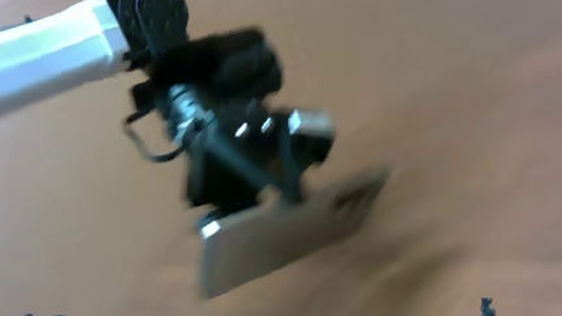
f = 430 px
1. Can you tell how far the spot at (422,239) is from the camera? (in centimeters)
41.4 centimeters.
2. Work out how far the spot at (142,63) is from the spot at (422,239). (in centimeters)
Around 30.8 centimeters, point to point.
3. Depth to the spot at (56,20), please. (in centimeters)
Around 33.6 centimeters.
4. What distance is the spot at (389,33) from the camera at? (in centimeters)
68.8 centimeters.
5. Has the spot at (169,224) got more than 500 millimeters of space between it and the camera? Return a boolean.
True
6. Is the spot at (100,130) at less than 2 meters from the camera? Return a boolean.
True
